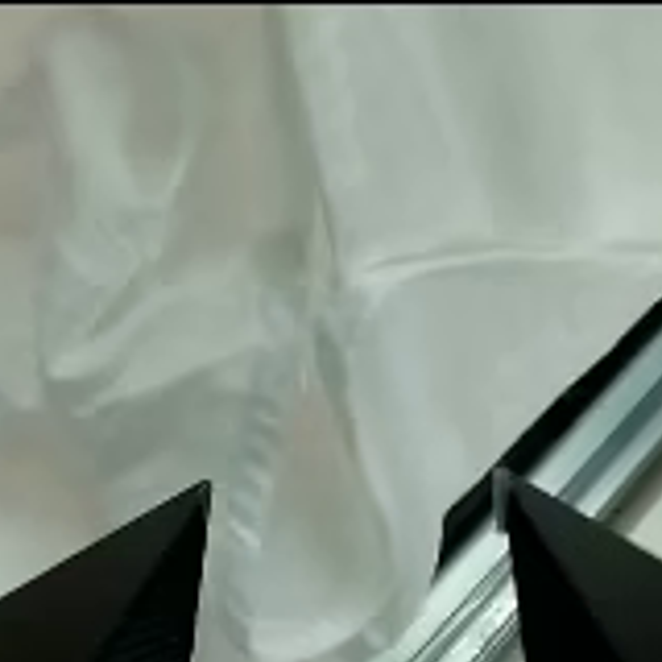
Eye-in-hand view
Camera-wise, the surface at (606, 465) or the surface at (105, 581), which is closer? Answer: the surface at (105, 581)
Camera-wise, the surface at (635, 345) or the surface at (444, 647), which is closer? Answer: the surface at (444, 647)
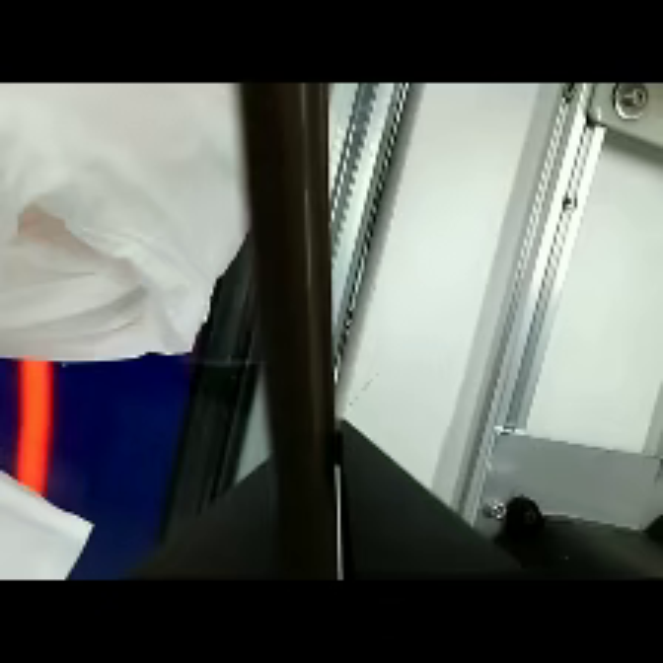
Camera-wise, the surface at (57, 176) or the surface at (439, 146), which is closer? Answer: the surface at (57, 176)
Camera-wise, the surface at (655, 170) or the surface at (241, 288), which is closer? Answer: the surface at (241, 288)
